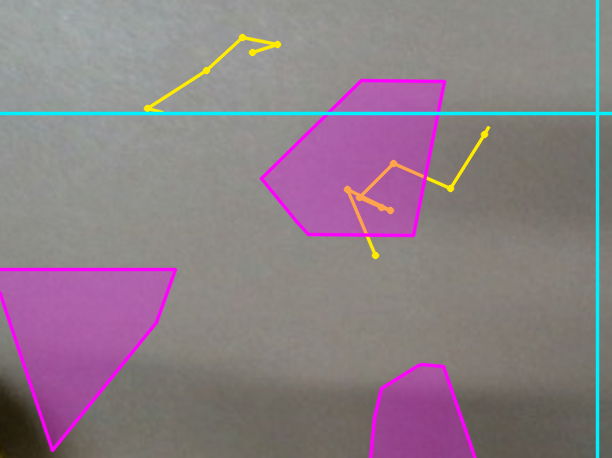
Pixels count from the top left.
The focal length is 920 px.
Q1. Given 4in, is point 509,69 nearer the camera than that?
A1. No.

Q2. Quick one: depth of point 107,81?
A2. 10in.

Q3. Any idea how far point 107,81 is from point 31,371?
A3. 3in.

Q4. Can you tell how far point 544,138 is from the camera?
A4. 10in.

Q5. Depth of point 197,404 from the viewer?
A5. 11in.

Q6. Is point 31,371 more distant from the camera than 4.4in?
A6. Yes.

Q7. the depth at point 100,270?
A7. 10in.

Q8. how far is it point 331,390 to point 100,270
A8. 3in.

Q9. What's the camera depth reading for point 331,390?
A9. 10in.

